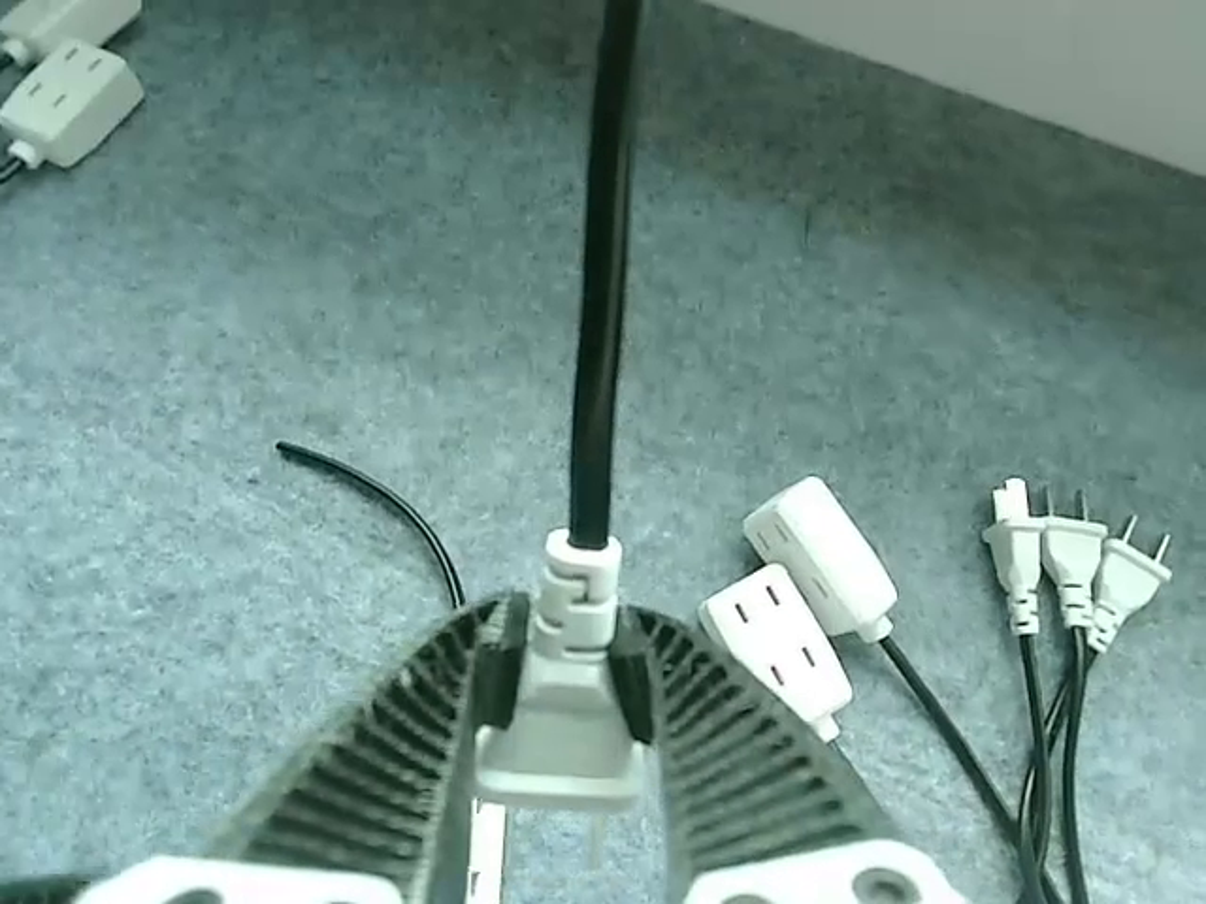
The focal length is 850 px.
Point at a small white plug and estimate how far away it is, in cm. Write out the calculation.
Position in the image: (1010, 537)
Opposite edges: (1011, 479), (1011, 629)
Size in the image = 629 - 479 = 150 px
True size ~ 5.2 cm
Depth = focal length * true size / size in the image = 850 * 5.2 / 150 = 29.5 cm
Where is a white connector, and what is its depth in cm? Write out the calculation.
Position in the image: (760, 616)
Opposite edges: (735, 584), (831, 739)
Size in the image = sqrt((831 - 735)**2 + (739 - 584)**2) = 182 px
True size ~ 5.7 cm
Depth = focal length * true size / size in the image = 850 * 5.7 / 182 = 26.6 cm
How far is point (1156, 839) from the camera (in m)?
0.273
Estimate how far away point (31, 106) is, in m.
0.333
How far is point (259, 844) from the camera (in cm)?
7.6
